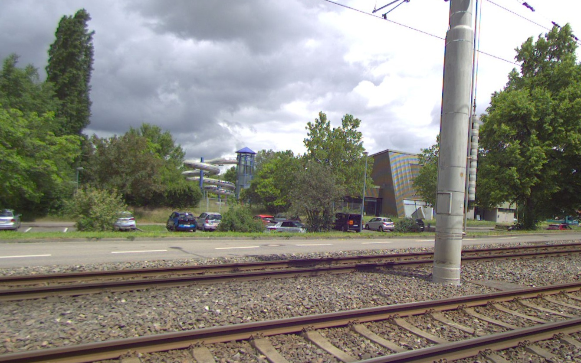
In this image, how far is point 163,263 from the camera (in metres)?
8.87

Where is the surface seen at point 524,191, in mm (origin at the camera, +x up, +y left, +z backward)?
(-536, -14773, -25618)

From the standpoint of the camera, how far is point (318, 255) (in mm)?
10139

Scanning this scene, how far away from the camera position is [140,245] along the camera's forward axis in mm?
13632

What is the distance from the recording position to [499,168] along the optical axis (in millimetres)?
25399

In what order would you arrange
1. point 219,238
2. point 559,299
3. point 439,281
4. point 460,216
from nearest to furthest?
point 559,299, point 439,281, point 460,216, point 219,238

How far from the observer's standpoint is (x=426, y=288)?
23.0 feet

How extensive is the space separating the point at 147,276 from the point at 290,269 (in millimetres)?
2612

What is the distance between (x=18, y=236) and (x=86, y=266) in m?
8.77

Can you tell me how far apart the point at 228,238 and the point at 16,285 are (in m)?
9.68

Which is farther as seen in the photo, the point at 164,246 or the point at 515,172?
the point at 515,172

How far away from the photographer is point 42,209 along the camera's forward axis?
38.7m

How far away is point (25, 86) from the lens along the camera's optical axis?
1465 inches

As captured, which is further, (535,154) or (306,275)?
(535,154)

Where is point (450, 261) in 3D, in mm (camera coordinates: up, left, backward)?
(-1447, -3001, -7718)

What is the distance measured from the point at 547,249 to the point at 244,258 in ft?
30.0

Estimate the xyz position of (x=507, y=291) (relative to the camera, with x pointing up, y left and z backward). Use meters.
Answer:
(-1.75, -3.61, -6.71)

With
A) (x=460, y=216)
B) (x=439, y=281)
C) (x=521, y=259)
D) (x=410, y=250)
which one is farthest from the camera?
(x=410, y=250)

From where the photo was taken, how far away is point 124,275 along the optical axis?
26.3ft

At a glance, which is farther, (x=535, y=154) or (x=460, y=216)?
(x=535, y=154)

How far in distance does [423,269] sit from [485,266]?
180 cm

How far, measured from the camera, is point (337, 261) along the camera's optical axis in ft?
32.7

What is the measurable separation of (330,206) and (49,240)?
15.8m
